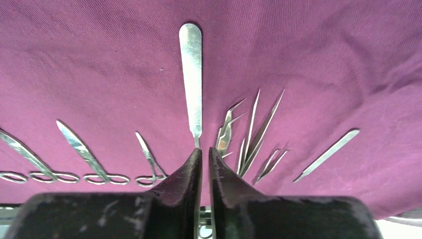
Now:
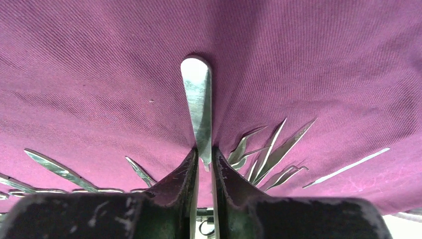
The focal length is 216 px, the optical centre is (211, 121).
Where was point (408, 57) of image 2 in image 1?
[340, 34]
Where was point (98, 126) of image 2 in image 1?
[117, 96]
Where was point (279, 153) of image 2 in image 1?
[262, 131]
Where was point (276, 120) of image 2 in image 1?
[256, 93]
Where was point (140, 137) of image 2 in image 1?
[148, 109]
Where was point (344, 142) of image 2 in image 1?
[316, 120]
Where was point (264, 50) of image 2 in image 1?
[240, 25]
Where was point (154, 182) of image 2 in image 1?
[156, 166]
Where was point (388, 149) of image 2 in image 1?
[358, 132]
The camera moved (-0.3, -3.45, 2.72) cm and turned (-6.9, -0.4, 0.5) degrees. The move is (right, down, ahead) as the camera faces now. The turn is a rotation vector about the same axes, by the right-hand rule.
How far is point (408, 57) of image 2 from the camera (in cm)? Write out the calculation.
Same point in image 1: (340, 34)
Lens distortion: small
With the camera's turn undone = (340, 34) rotated by (6.9, 0.4, -0.5) degrees = (349, 0)
Disparity in x = 349 - 408 = -59 px
Pixels from centre = 349 - 211 = 138 px
Depth = (focal length * move right - pixels from centre * move ahead) / disparity = (216 * (-0.3) - 138 * 2.72) / (-59) = (-64.8 - 375.36) / (-59) = -440.16 / (-59) = 7.5 cm
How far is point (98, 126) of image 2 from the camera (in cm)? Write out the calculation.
Same point in image 1: (117, 96)
Lens distortion: small
With the camera's turn undone = (117, 96) rotated by (6.9, 0.4, -0.5) degrees = (116, 70)
Disparity in y = 70 - 126 = -56 px
Pixels from centre = 70 - 121 = -51 px
Depth = (focal length * move down - pixels from centre * move ahead) / disparity = (216 * (-3.45) - (-51) * 2.72) / (-56) = (-745.2 - (-138.72)) / (-56) = -606.48 / (-56) = 10.8 cm
